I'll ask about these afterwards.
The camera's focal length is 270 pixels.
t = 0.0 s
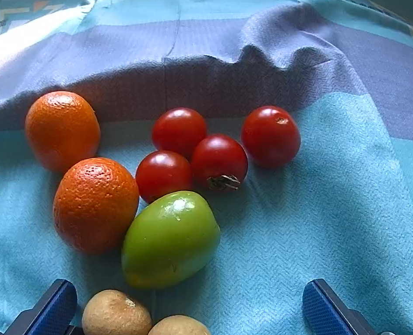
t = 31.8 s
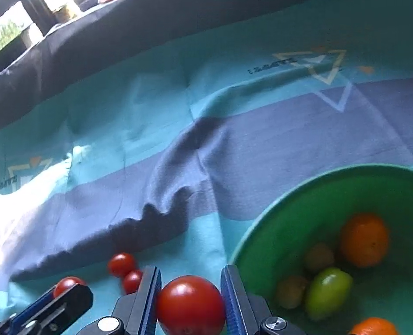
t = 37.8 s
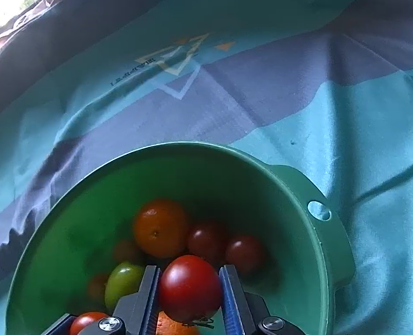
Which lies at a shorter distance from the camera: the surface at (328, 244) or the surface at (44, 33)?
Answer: The surface at (328, 244).
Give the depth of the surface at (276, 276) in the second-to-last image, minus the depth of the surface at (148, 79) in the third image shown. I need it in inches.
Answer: -7.8 in.
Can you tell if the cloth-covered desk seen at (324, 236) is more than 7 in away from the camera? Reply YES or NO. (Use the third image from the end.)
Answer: NO.
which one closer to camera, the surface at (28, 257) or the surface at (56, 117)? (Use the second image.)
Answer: The surface at (28, 257).
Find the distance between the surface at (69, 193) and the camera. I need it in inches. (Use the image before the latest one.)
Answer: ~15.1 in.
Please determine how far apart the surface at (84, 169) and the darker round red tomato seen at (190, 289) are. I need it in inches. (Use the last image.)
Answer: ~10.5 in.
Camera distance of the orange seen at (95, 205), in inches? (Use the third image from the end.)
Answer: ~3.8 in.
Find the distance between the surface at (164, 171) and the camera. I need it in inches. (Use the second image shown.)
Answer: ~12.1 in.
